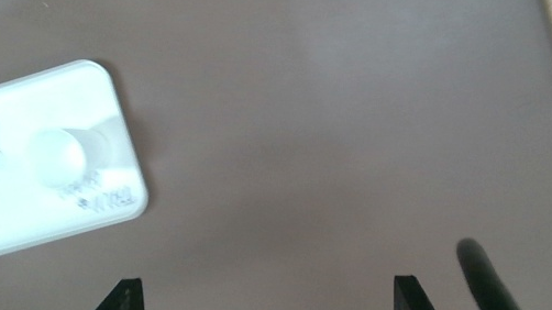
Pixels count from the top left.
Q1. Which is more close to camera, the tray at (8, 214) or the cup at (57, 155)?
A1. cup

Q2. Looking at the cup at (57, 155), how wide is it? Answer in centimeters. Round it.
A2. 7

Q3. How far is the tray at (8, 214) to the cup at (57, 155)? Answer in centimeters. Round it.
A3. 17

